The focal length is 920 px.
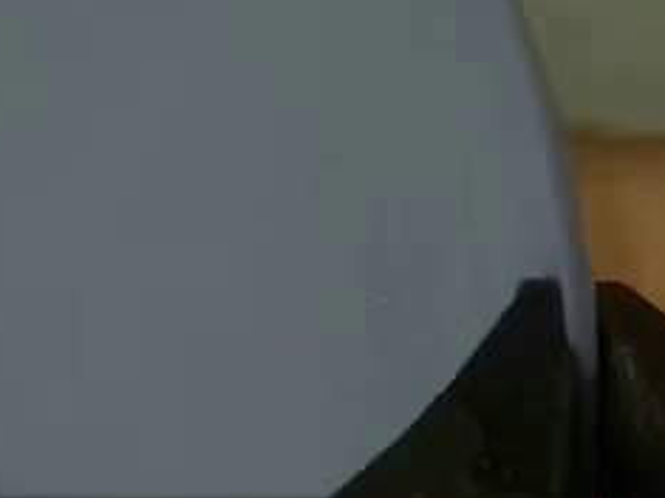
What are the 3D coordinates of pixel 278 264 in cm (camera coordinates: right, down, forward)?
(-0.7, 0.2, 13.2)

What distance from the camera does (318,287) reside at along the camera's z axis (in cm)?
12.9

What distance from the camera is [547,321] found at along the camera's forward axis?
9.1cm

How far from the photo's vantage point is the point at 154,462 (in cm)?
14.9

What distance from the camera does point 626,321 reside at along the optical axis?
9.0 centimetres

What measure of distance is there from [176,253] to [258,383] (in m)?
0.022

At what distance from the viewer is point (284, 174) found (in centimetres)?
12.8

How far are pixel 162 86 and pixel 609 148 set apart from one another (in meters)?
0.164

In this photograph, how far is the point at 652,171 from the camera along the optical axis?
0.250 metres

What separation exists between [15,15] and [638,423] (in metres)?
0.110

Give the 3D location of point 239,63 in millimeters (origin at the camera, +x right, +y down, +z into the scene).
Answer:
(-12, -25, 127)

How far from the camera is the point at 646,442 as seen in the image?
0.074 m

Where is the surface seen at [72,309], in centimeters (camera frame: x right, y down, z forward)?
(-3.9, 0.9, 15.1)

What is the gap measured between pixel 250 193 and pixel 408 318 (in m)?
0.029

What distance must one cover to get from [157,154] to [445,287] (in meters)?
0.048

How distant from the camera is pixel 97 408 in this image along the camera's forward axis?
153mm

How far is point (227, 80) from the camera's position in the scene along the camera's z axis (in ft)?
0.421

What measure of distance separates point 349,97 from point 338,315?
0.030 metres
